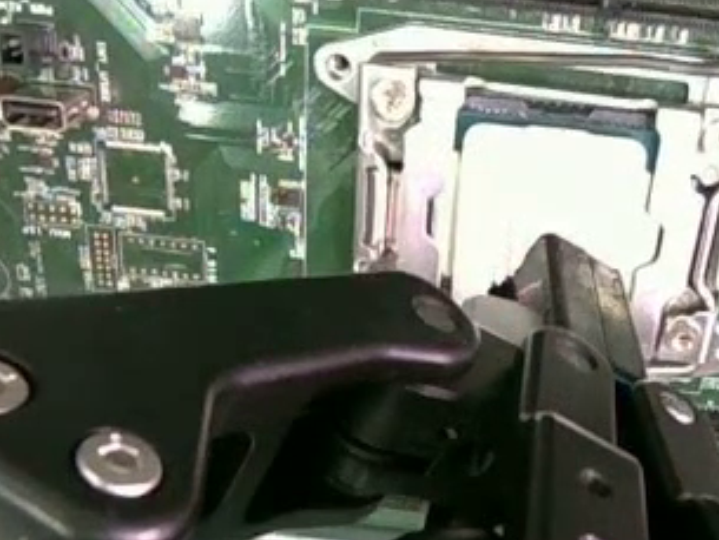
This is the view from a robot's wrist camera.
depth check: pixel 708,486 vs pixel 394,60, which is farther
Answer: I think pixel 394,60.
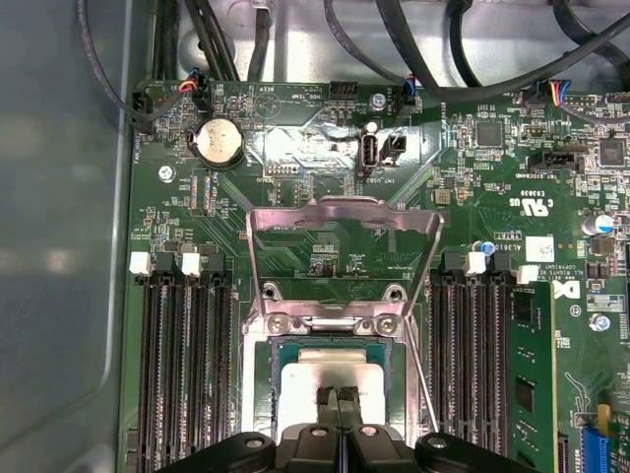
depth check: pixel 36,415 vs pixel 522,117, which is farther
Answer: I think pixel 522,117.
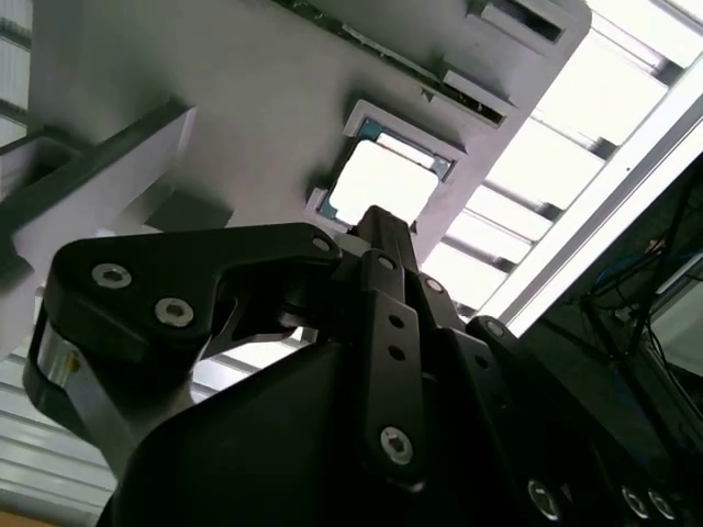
depth check: pixel 113,340 vs pixel 546,69, which is farther
Answer: I think pixel 546,69.
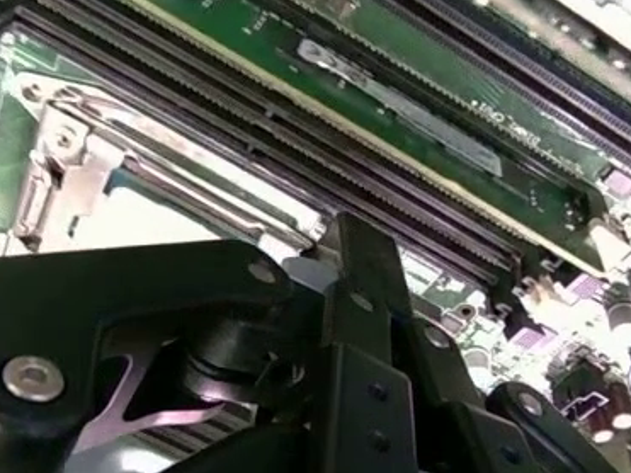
depth check: pixel 150,283 vs pixel 147,165, which is farther
Answer: I think pixel 147,165.
